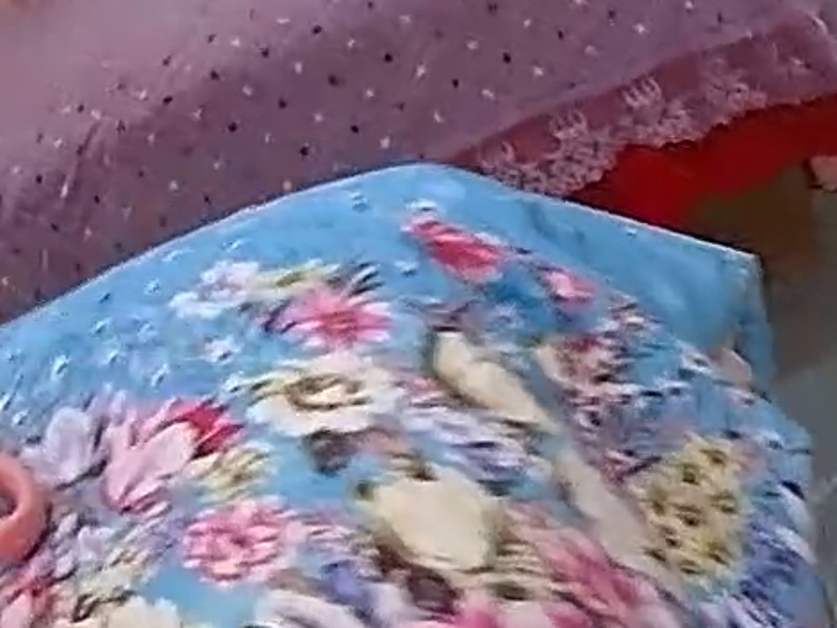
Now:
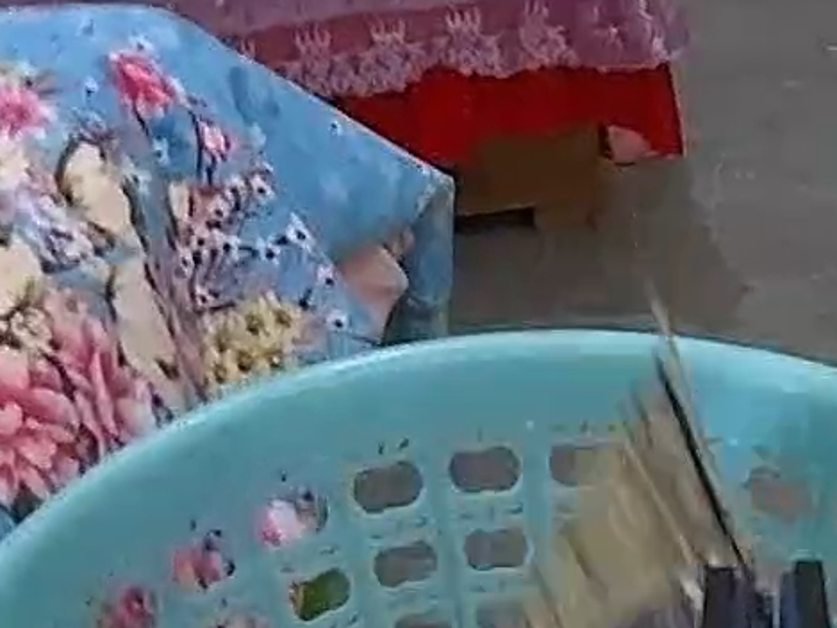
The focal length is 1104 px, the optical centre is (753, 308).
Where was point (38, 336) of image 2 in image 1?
[537, 575]
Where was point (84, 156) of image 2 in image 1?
[450, 346]
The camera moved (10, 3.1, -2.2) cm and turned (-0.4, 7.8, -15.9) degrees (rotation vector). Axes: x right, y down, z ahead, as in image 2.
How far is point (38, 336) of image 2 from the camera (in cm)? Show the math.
Match in image 1: (537, 575)
Lens distortion: too large to triangulate
Depth ~ 25.7 cm
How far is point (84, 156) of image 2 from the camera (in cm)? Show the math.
Match in image 1: (450, 346)
Lens distortion: too large to triangulate
Depth ~ 33.0 cm
